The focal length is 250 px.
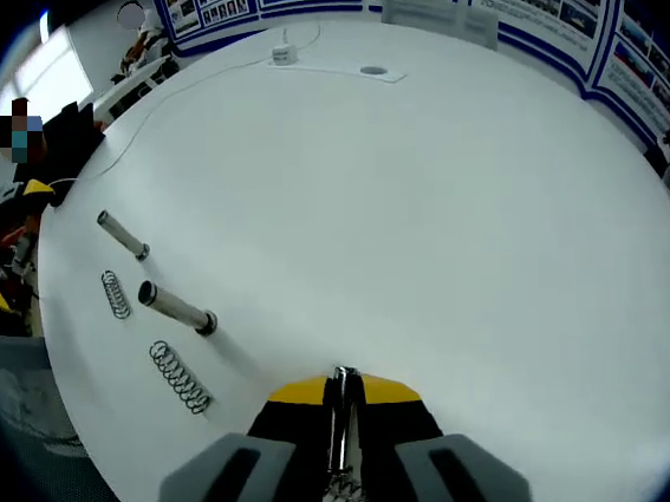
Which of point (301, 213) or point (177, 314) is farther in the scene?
point (301, 213)

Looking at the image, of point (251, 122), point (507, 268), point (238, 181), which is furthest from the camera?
point (251, 122)

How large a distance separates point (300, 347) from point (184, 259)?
4.37 inches

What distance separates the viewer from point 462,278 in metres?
0.139

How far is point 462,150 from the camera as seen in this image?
0.197 meters

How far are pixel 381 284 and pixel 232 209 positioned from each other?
0.125 meters

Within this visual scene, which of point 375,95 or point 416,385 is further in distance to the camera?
point 375,95

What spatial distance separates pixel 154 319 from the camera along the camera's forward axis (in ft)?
0.465

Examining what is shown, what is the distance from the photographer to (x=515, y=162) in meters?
0.189

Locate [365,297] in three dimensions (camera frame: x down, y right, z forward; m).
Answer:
(0.026, 0.017, 0.139)

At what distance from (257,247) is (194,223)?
68mm

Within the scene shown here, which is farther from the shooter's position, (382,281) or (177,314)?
(382,281)

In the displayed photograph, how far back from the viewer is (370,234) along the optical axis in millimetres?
159

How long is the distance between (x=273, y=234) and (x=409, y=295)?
3.80 inches

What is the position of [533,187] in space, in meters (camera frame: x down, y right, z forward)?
(-0.062, 0.184, 0.173)

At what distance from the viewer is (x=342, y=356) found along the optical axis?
0.124m

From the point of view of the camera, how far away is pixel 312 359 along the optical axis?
124mm

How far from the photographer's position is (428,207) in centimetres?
16.6

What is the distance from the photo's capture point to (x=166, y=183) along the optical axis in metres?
0.213

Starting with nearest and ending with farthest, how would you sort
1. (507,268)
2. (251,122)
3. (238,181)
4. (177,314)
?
(177,314)
(507,268)
(238,181)
(251,122)

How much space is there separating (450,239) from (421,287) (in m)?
0.042

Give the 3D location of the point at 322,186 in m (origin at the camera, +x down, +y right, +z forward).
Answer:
(-0.049, -0.010, 0.184)

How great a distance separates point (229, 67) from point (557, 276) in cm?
64.2
